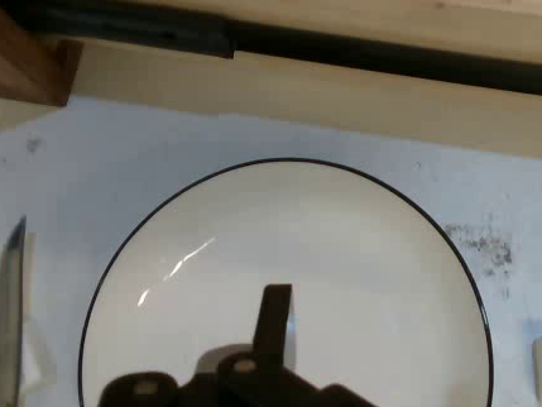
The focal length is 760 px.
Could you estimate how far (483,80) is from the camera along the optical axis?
0.318 metres

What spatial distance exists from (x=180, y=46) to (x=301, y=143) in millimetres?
86

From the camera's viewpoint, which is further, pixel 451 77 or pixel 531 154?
pixel 531 154

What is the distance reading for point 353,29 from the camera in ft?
1.010

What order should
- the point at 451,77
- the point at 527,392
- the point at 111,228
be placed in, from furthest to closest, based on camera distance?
the point at 111,228 > the point at 527,392 > the point at 451,77

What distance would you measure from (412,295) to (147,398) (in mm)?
255

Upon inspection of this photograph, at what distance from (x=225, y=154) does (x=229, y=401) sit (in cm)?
27.6

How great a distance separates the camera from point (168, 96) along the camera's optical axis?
0.406 metres

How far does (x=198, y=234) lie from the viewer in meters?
0.368

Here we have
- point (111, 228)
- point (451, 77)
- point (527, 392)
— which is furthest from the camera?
point (111, 228)

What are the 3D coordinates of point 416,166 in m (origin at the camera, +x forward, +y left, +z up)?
(0.379, -0.073, 0.019)

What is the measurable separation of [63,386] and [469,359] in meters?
0.191

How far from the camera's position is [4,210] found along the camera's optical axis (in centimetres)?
40.3

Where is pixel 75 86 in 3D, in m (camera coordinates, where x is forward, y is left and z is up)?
(0.414, 0.104, 0.063)

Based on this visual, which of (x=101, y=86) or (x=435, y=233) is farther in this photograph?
(x=101, y=86)

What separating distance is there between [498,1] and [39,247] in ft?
0.830

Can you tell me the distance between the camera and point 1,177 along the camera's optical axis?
1.338 feet

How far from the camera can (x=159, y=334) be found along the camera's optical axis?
365 mm

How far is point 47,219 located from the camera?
399 mm

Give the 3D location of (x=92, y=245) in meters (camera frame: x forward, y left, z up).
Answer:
(0.392, 0.089, -0.021)

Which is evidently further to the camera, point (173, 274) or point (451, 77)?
point (173, 274)

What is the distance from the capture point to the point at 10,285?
39.2 cm
